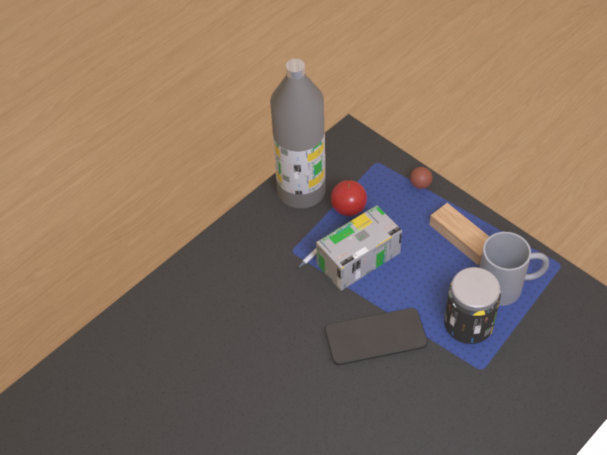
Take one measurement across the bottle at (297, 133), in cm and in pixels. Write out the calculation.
True size ≈ 8.6 cm
Edge pixels: (272, 134), (324, 132)
Size in pixels = √((324 − 272)² + (134 − 132)²) = 52 px
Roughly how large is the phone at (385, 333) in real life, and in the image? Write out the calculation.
True size ≈ 15.8 cm
Edge pixels: (328, 345), (423, 326)
Size in pixels = √((423 − 328)² + (345 − 326)²) = 97 px
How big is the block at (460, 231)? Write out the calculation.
True size ≈ 10.8 cm
Edge pixels: (436, 211), (482, 249)
Size in pixels = √((482 − 436)² + (249 − 211)²) = 60 px
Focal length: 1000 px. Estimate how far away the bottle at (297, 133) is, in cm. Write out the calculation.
Distance = focal length × true size / size in pixels = 1000 × 8.6 / 52 = 165.4 cm
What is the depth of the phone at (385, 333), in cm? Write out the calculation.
Distance = focal length × true size / size in pixels = 1000 × 15.8 / 97 = 162.9 cm
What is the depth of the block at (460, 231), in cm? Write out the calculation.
Distance = focal length × true size / size in pixels = 1000 × 10.8 / 60 = 180.0 cm
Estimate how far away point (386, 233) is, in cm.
167.3
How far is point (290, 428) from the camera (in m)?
1.541
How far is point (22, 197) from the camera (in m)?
2.893
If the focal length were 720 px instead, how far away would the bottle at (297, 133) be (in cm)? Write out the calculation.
Distance = focal length × true size / size in pixels = 720 × 8.6 / 52 = 119.1 cm
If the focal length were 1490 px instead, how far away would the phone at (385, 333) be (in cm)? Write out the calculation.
Distance = focal length × true size / size in pixels = 1490 × 15.8 / 97 = 242.7 cm
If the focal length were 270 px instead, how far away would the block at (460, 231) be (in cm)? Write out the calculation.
Distance = focal length × true size / size in pixels = 270 × 10.8 / 60 = 48.6 cm
